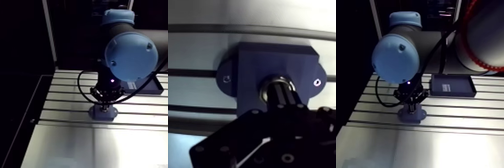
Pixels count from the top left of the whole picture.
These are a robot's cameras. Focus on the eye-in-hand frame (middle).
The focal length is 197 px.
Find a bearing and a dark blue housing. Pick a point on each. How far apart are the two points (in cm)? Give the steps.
Bearing: at (266, 84), depth ≈ 18.0 cm
Dark blue housing: at (250, 65), depth ≈ 17.7 cm
Offset in the image plane ≈ 2.3 cm
Depth offset = 18.0 − 17.7 = 0.3 cm
Total distance = √(offset in the image plane² + depth offset²) = √(2.3² + 0.3²) = 2.3 cm
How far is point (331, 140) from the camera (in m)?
0.091
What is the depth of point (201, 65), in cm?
20.2
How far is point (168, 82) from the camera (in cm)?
21.2
